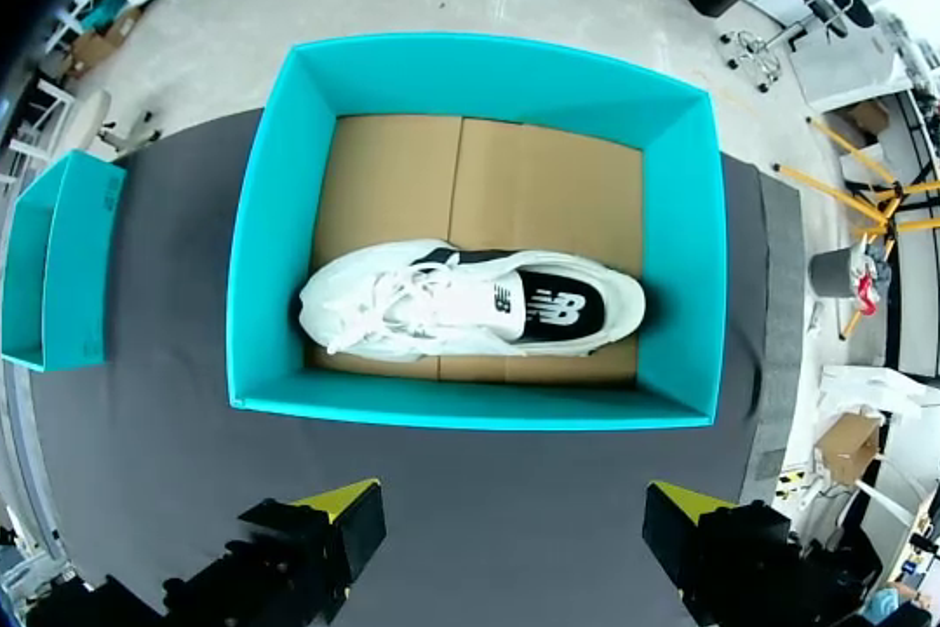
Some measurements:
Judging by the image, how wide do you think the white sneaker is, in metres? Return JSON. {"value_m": 0.079}
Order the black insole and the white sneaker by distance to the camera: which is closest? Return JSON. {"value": "white sneaker"}
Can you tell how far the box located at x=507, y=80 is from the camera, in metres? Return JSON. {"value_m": 0.263}
